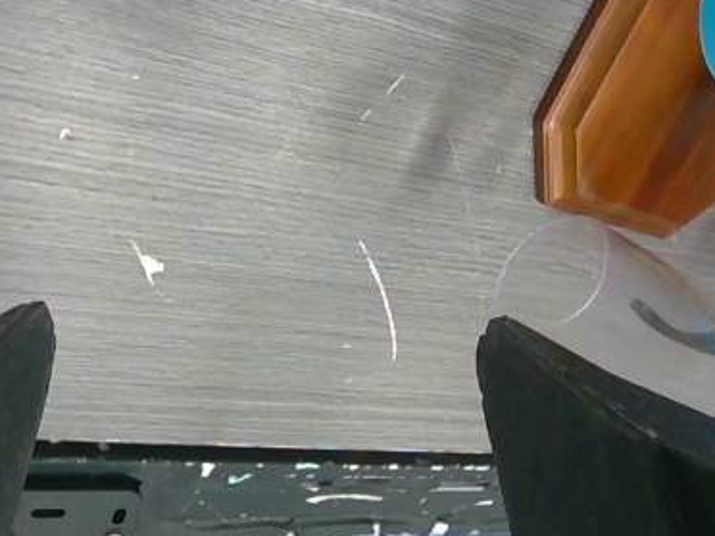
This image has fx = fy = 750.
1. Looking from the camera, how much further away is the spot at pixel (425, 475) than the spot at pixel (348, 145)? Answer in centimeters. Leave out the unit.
13.8
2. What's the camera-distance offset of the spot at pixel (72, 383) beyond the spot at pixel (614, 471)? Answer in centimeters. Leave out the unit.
23.3
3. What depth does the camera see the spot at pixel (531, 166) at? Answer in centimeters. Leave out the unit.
36.6
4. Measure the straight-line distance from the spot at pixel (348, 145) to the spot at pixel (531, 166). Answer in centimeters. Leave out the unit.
9.7
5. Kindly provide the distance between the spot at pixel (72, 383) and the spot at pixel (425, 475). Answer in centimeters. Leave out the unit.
22.4
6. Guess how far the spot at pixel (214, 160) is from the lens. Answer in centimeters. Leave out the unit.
30.0
